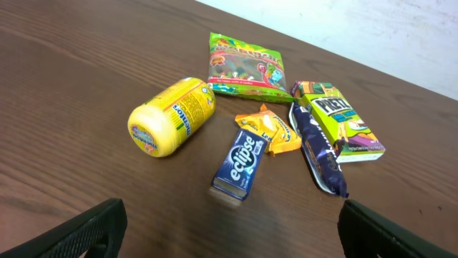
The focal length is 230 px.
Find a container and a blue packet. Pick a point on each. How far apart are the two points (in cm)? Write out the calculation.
Container: at (164, 121), depth ≈ 22.1 cm
Blue packet: at (234, 175), depth ≈ 23.6 cm
Offset across the image ≈ 8.6 cm
Depth offset = 23.6 - 22.1 = 1.5 cm
Distance = √(offset across the image² + depth offset²) = √(8.6² + 1.5²) = 8.7 cm
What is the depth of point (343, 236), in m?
0.09
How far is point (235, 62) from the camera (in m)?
0.38
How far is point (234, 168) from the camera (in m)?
0.24
